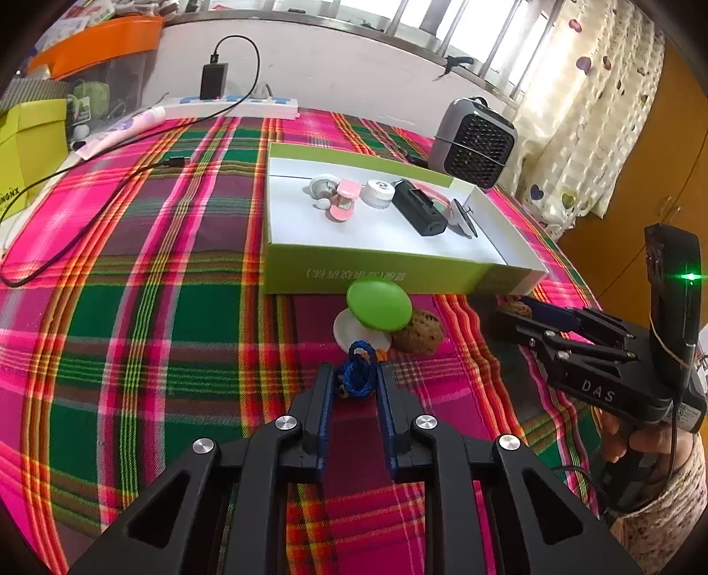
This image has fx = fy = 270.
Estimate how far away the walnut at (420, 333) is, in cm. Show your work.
Physical size ~ 2.6 cm
Opposite edges: (405, 352), (436, 315)
Size in pixels = sqrt((436 - 405)**2 + (352 - 315)**2) = 48 px
Distance from the camera = focal length * physical size / size in pixels = 270 * 2.6 / 48 = 14.6 cm
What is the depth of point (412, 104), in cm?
52.9
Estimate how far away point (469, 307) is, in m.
0.193
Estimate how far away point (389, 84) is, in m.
0.482
